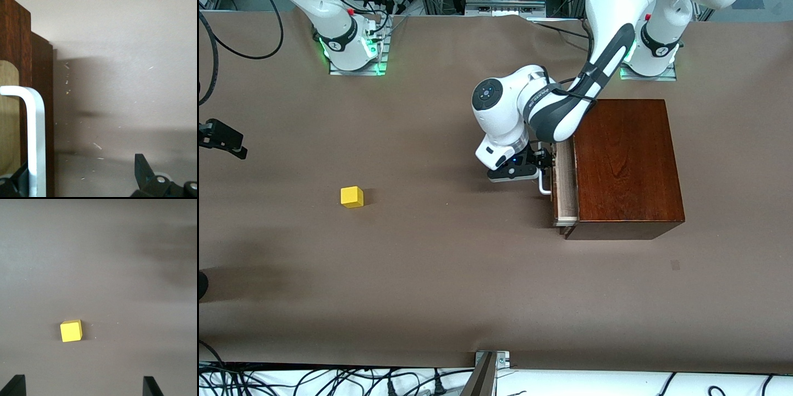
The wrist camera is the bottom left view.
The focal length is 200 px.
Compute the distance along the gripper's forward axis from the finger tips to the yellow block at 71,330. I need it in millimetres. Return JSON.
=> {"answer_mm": 366}
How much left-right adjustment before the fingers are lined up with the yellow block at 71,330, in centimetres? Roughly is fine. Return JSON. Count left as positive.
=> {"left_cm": 6}
